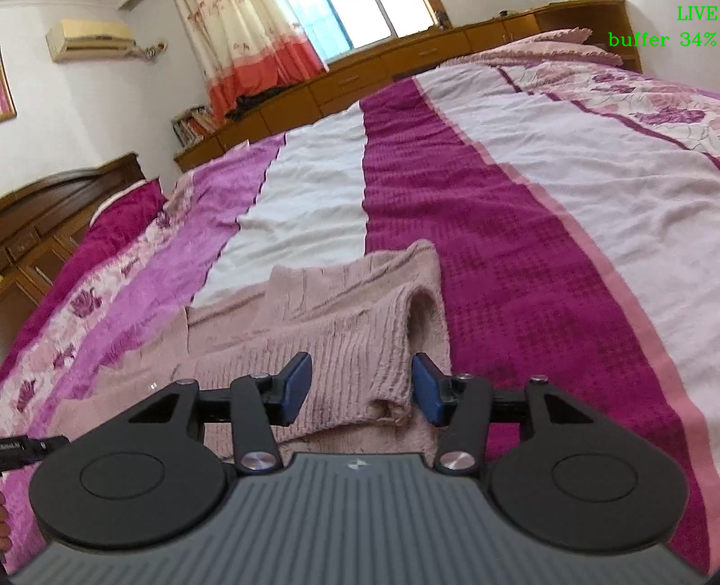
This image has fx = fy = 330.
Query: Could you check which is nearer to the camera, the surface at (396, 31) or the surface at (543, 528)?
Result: surface at (543, 528)
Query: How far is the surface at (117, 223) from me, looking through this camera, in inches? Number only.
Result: 42.6
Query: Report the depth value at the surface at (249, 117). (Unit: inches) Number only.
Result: 84.8
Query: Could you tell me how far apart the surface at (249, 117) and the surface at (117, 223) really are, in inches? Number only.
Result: 57.1
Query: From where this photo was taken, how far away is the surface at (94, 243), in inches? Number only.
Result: 37.6
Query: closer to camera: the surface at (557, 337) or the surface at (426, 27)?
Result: surface at (557, 337)
